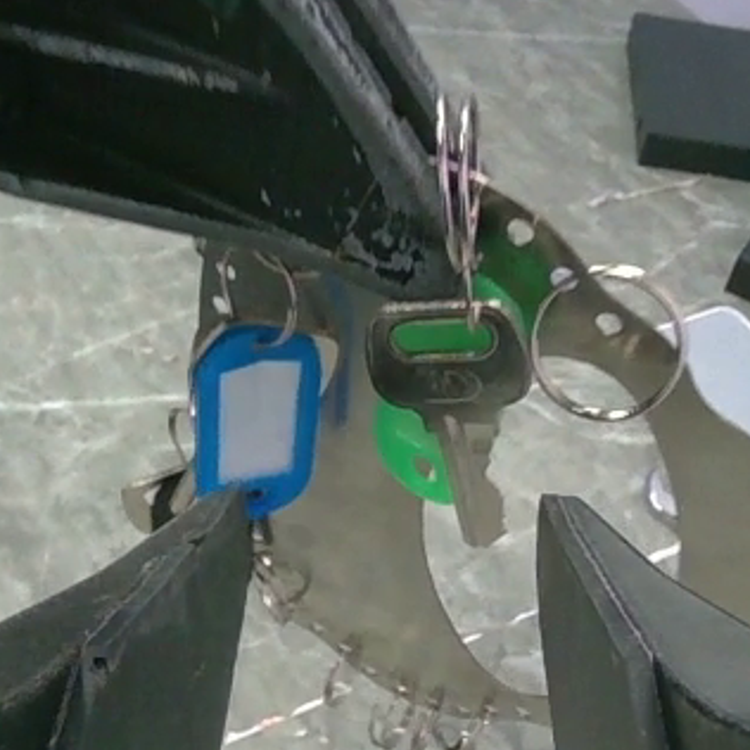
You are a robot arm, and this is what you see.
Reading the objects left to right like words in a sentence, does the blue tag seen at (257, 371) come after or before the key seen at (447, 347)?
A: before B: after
A
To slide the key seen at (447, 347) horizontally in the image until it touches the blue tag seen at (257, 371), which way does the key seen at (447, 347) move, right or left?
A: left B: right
A
